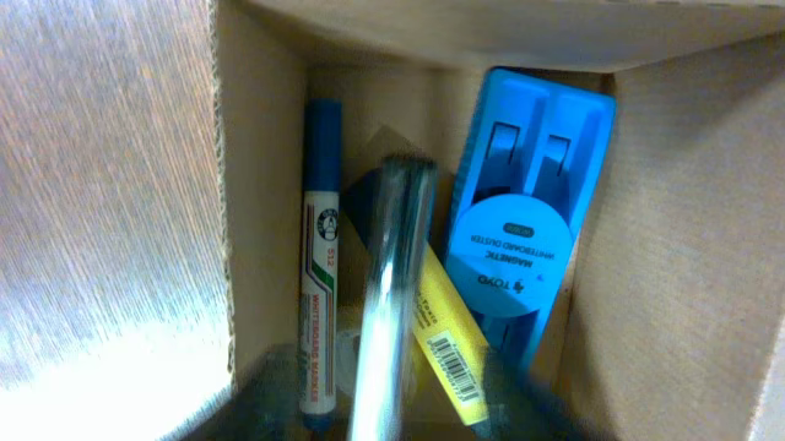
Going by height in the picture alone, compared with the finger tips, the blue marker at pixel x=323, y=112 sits higher.
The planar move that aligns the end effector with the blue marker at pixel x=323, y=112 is 2.8 cm to the left and 4.3 cm up.
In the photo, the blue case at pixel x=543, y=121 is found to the right of the gripper.
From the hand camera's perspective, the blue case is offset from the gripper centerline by 4.0 cm up.
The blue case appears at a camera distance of 16.3 cm.
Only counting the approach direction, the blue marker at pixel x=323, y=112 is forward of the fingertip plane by 9.9 cm.
